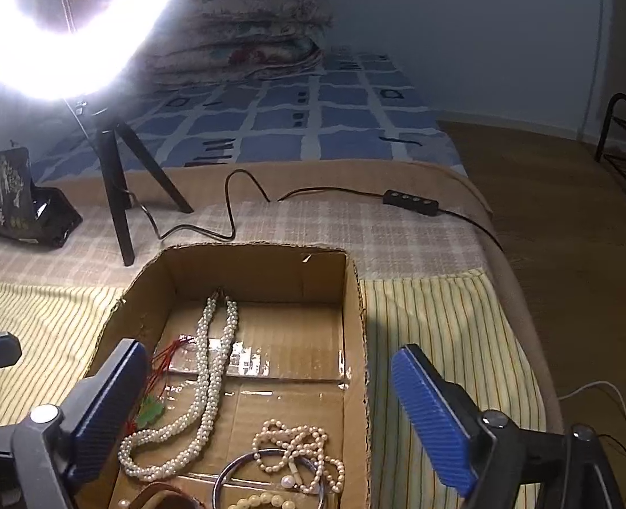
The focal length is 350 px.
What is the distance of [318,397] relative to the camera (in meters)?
0.244

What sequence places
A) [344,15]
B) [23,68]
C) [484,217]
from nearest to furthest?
[23,68] → [484,217] → [344,15]

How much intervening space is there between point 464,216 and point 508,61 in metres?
1.452

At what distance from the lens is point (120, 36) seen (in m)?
0.246

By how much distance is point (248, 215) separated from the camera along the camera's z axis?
16.68 inches

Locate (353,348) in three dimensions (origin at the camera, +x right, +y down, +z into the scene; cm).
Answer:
(2.9, 6.5, 23.7)

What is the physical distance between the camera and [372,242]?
0.380m

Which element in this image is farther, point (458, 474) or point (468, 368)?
point (468, 368)

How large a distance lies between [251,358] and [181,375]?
0.058 m

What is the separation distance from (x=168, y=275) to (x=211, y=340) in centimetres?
7.0

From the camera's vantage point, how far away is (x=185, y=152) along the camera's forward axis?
2.027 ft

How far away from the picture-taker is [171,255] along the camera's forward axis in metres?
0.281

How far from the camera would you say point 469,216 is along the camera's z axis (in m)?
0.409

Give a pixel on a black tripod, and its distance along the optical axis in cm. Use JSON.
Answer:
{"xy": [113, 182], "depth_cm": 34.4}

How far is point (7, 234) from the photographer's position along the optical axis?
39.0 cm

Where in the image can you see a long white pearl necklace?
(205, 391)

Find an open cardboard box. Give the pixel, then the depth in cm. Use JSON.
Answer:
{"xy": [357, 323], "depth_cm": 23.3}

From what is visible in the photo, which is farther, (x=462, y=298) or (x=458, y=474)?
(x=462, y=298)

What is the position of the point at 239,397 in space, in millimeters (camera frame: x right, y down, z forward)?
(-53, 107, 244)

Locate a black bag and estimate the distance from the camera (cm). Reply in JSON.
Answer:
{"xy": [17, 203], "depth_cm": 35.5}

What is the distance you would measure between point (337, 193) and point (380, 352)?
24.3 centimetres

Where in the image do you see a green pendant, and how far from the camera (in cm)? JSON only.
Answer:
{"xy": [152, 411], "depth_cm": 23.0}

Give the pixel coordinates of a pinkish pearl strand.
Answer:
(300,448)
